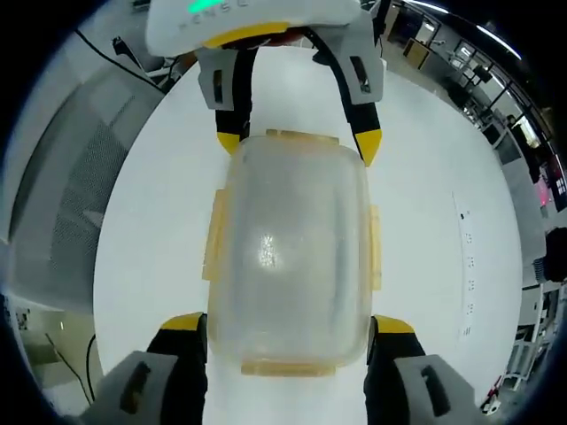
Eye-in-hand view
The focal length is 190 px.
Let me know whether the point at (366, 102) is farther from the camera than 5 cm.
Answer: yes
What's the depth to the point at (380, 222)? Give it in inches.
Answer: In camera coordinates, the point at (380, 222) has a depth of 8.1 in.
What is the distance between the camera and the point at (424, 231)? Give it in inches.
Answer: Along the camera's viewing axis, the point at (424, 231) is 8.2 in out.
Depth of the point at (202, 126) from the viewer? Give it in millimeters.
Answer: From the viewpoint of this photo, the point at (202, 126) is 228 mm away.
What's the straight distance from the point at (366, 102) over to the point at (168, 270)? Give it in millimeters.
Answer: The point at (366, 102) and the point at (168, 270) sit about 233 mm from each other.
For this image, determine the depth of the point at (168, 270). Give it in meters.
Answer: Relative to the camera, the point at (168, 270) sits at a depth of 0.172 m.
